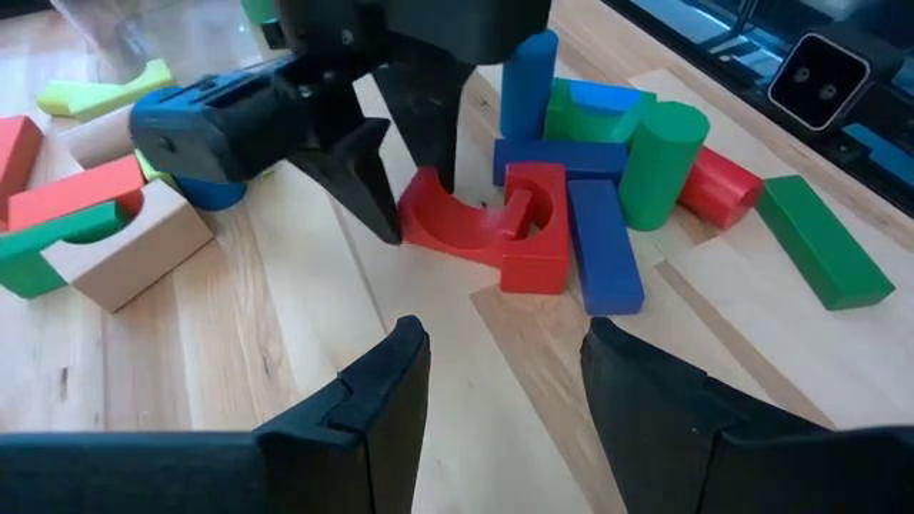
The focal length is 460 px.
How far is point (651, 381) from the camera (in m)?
0.073
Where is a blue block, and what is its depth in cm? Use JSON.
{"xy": [607, 266], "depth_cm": 21.3}
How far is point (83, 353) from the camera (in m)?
0.212
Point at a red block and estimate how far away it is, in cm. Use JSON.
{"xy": [721, 190], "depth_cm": 22.8}
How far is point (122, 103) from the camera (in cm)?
28.4
